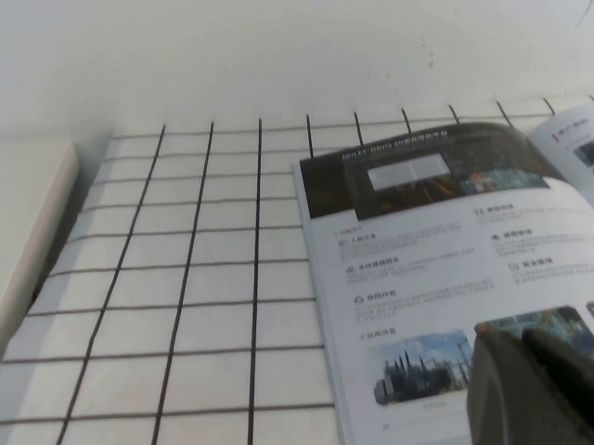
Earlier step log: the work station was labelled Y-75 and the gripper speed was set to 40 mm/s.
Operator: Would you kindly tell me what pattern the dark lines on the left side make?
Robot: The dark lines cross each other to form a grid.
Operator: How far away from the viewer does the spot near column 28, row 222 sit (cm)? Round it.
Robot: 46
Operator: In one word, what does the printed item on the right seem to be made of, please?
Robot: Paper
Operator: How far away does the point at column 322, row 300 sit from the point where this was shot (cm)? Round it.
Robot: 37
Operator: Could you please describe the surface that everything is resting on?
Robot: Everything is resting on a flat white surface.
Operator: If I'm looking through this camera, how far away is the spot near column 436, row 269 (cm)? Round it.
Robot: 38
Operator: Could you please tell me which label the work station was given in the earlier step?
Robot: The work station was labelled Y-75.
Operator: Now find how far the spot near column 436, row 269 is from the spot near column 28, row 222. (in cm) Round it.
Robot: 32
